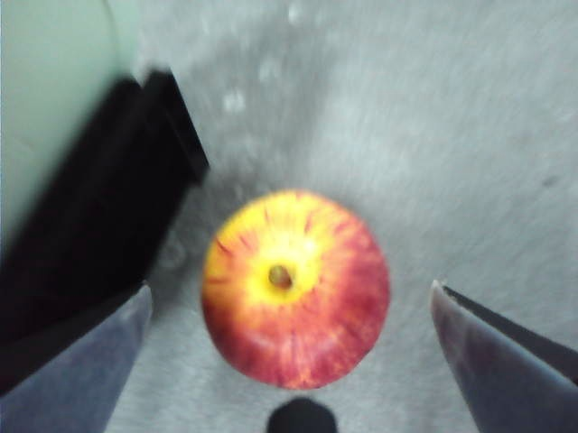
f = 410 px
fingertip move to the apple = 0 mm right; 1 mm up; 3 mm forward
